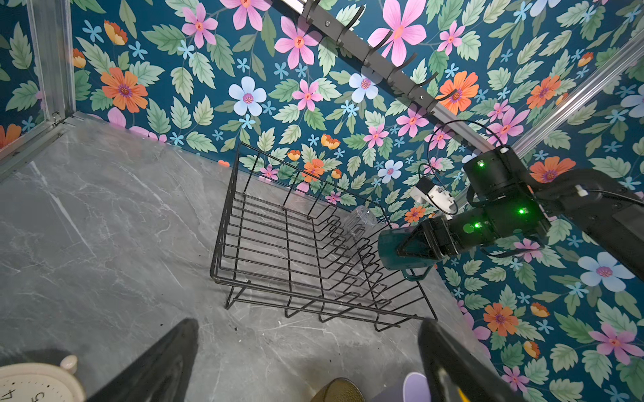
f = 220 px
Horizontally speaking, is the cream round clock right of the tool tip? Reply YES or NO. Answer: NO
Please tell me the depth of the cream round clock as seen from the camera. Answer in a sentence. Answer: Relative to the camera, the cream round clock sits at a depth of 21.5 cm.
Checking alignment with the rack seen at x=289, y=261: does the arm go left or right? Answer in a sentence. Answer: With the gripper as reference, the rack sits to the left.
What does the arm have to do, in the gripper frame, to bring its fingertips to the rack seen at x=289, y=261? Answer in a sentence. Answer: Measured from the fingertips in the gripper's frame, the rack seen at x=289, y=261 lies 3.8 cm left, 23.7 cm down and 32.3 cm forward.
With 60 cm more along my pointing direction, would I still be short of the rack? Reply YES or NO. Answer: NO
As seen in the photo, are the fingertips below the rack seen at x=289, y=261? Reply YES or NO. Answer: YES.
